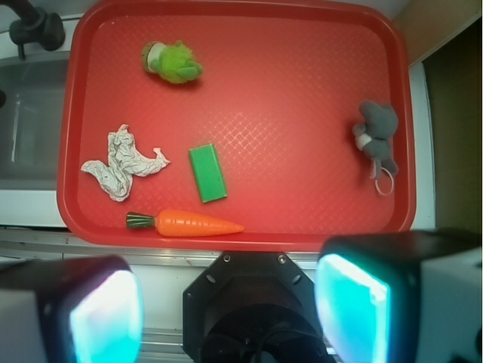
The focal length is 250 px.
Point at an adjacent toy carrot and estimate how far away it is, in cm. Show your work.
Location: (189, 222)
Edge pixels: (126, 223), (237, 223)
Apparent span = 237 − 126 = 111 px
Actual span ≈ 11.8 cm
Distance from the camera = focal length × actual span / apparent span = 250 × 11.8 / 111 = 26.6 cm
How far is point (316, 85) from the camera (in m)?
0.30
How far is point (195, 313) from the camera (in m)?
0.26
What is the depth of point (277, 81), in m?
0.29
